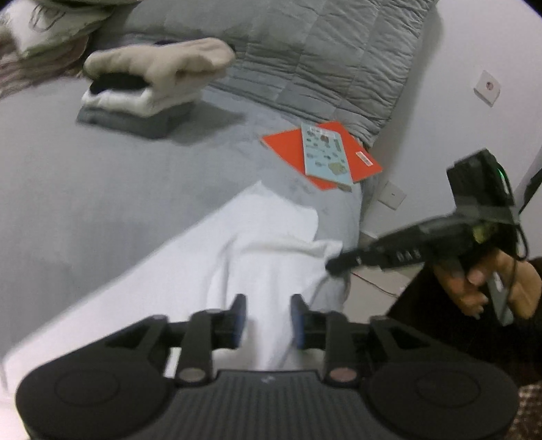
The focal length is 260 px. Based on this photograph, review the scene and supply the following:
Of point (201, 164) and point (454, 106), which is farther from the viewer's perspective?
point (454, 106)

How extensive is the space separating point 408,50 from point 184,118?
566 mm

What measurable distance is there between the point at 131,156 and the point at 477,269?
0.436m

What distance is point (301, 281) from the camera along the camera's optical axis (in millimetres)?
241

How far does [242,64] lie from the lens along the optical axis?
1.953ft

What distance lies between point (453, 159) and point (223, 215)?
33.02 inches

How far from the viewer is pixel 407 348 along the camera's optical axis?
0.241ft

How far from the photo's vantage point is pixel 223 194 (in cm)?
30.8

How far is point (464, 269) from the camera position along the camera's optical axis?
0.660 ft

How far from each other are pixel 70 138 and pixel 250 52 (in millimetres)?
478

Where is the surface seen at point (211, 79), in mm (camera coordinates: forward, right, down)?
(406, -106, -254)

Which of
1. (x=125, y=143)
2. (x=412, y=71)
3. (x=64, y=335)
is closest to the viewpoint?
(x=64, y=335)

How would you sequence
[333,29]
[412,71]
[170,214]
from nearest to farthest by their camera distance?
[170,214]
[333,29]
[412,71]

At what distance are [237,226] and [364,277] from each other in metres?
0.811

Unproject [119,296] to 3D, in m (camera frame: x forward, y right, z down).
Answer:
(0.168, -0.117, 0.058)

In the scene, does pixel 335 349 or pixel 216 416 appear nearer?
pixel 216 416

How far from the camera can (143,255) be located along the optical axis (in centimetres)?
20.8

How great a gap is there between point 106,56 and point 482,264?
56.4 cm

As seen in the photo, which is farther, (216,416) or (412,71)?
(412,71)

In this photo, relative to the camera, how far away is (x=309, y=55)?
52.9 cm

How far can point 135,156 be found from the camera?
323 millimetres

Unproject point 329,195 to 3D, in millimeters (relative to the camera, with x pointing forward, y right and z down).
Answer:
(393, 91, -39)

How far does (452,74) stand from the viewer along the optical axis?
0.567 metres
